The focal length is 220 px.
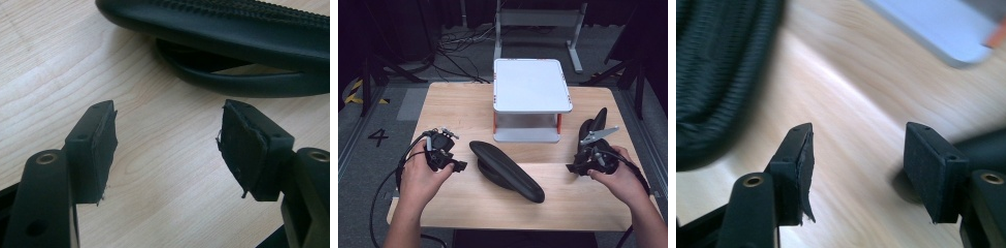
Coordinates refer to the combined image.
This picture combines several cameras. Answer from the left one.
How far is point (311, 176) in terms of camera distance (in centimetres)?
6.6

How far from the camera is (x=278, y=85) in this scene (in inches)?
6.95

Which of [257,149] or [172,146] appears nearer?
[257,149]

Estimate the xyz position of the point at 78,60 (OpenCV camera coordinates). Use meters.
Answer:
(-0.084, -0.062, 0.214)

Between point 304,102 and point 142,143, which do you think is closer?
point 142,143

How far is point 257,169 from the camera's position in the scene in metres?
0.082

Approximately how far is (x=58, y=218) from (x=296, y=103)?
25.6 centimetres

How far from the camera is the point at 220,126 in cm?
22.7

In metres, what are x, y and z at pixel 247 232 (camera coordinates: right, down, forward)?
(0.079, 0.104, 0.218)

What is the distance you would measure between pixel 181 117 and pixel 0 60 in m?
0.181

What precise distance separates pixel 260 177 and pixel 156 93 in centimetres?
15.4

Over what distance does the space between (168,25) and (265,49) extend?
69 mm

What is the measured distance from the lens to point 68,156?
77 millimetres

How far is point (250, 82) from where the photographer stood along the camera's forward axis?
177mm

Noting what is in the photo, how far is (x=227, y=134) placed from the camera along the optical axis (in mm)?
111

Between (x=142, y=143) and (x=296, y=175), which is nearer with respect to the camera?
(x=296, y=175)

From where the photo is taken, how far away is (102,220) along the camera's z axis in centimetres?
19.9

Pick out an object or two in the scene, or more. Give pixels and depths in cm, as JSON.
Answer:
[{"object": "armrest", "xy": [255, 35], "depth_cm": 15.6}]
